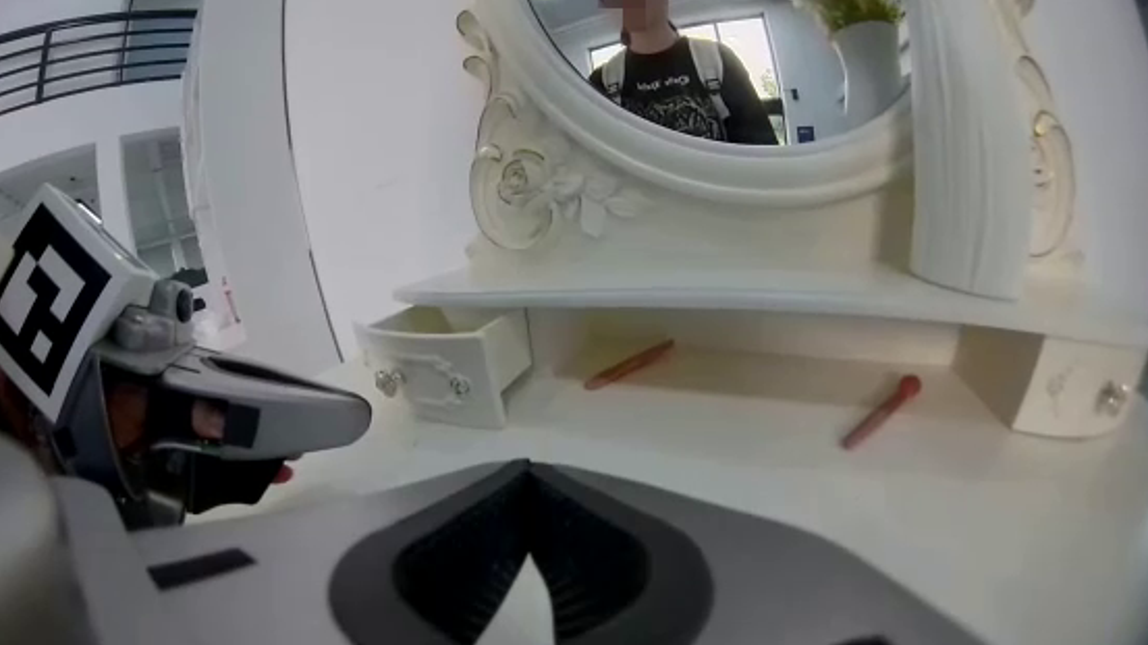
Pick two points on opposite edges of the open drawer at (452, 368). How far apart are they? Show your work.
Actual span: about 12.8 cm
Endpoints: (372, 364), (524, 372)
Apparent span = sqrt((524 - 372)^2 + (372 - 364)^2) = 152 px
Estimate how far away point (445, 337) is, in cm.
20.7
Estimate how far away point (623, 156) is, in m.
0.26
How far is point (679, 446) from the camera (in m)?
0.18
